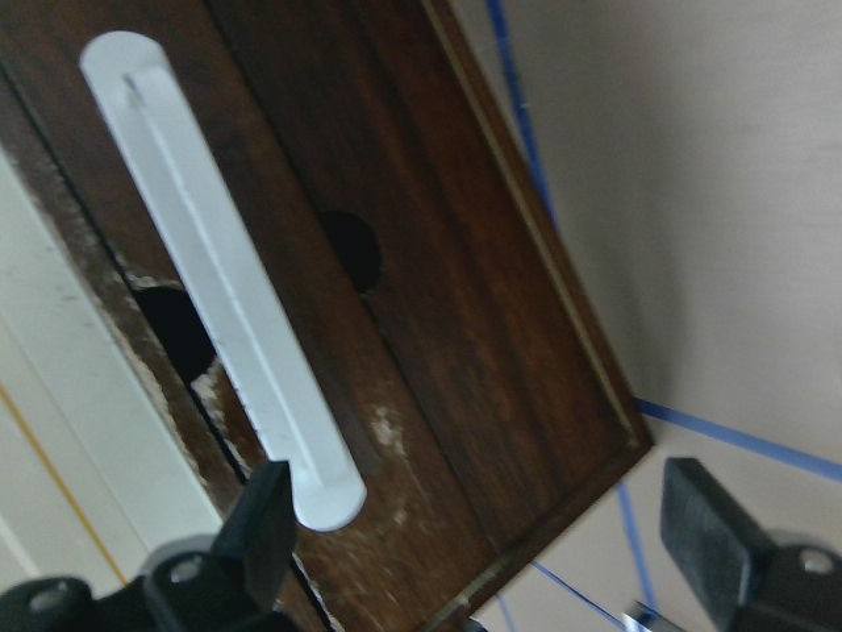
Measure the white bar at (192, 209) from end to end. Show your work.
True size ≈ 20.5 cm
Endpoints: (109, 33), (342, 524)
Apparent size = √((342 - 109)² + (524 - 33)²) = 543 px
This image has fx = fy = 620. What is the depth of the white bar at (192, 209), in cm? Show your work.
Depth = focal length · true size / apparent size = 620 · 20.5 / 543 = 23.4 cm
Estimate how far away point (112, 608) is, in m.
0.097
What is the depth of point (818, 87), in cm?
19.5
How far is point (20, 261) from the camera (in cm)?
21.7
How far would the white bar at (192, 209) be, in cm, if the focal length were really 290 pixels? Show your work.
Depth = focal length · true size / apparent size = 290 · 20.5 / 543 = 10.9 cm
